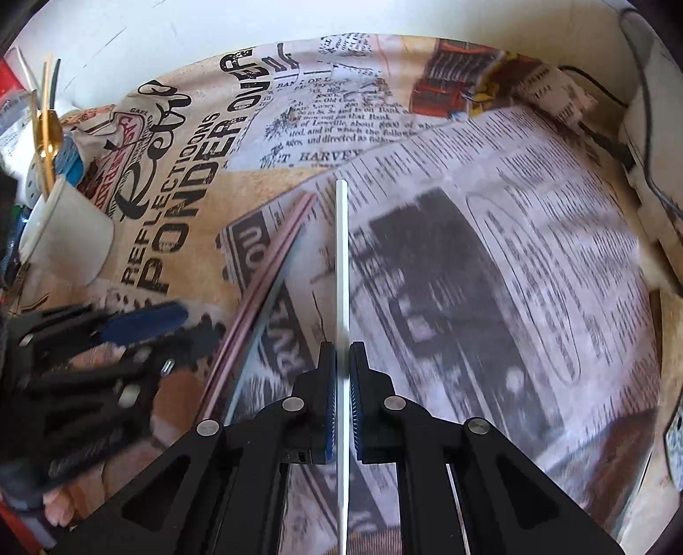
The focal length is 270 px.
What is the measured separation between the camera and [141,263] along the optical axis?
7.20 inches

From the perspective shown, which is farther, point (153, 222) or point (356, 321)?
point (153, 222)

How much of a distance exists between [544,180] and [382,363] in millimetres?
181

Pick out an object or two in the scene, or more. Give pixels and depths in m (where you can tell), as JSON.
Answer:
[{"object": "white cup", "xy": [73, 240]}, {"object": "gold utensil", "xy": [49, 140]}, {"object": "white chopstick", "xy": [342, 258], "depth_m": 0.148}, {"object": "real newspaper sheet", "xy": [521, 258], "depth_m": 0.135}]

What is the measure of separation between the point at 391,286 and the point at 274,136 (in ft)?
0.544

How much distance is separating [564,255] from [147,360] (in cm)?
23.5

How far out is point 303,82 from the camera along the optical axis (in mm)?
242

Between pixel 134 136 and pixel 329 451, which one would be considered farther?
pixel 134 136

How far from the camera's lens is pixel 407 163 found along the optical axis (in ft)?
0.568

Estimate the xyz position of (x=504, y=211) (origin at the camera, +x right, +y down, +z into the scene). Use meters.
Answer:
(0.105, -0.043, 0.148)

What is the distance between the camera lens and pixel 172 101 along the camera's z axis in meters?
0.268

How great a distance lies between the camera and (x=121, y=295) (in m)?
0.176

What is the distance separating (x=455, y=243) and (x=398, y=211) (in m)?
0.040

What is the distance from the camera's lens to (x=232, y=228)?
17.6 centimetres

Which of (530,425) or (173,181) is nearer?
(530,425)

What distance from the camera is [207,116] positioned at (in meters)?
0.250

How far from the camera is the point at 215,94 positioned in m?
0.262

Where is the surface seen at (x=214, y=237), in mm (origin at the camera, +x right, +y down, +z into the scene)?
(-90, -29, 177)
